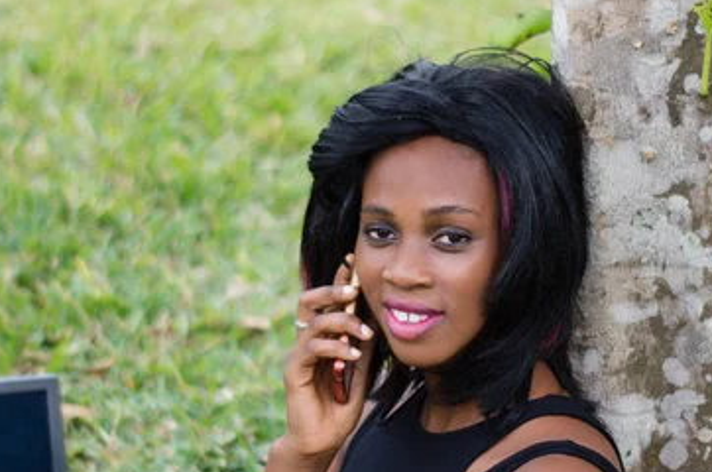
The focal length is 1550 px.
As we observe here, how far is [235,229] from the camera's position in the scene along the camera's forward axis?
545 centimetres

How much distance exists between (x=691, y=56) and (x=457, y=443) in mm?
731

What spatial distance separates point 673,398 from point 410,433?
47 cm

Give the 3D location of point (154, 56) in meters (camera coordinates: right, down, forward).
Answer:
(-0.86, -0.77, 6.70)

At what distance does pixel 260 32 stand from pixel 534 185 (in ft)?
15.6

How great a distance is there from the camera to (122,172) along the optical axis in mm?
5705

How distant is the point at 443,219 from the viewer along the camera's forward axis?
2.36m

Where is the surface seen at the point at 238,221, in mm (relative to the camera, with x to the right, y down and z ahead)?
(-413, -51, 5512)

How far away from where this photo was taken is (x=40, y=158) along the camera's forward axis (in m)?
5.73

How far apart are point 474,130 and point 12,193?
10.9ft

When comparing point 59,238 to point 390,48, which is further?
point 390,48

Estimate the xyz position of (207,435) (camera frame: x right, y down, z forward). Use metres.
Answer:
(-0.40, 0.54, 4.19)

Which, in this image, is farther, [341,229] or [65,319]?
[65,319]

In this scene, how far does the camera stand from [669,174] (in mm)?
2534

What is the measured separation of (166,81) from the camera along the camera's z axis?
6.40 m

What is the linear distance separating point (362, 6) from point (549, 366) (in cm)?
503

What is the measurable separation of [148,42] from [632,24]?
14.8 feet

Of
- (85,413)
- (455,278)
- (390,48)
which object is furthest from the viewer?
(390,48)

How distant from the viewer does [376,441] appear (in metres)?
2.63

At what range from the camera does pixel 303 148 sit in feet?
20.2

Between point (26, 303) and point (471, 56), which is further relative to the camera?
point (26, 303)

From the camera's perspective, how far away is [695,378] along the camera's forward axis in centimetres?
262

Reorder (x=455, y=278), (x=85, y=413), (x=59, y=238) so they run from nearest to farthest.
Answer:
(x=455, y=278) → (x=85, y=413) → (x=59, y=238)
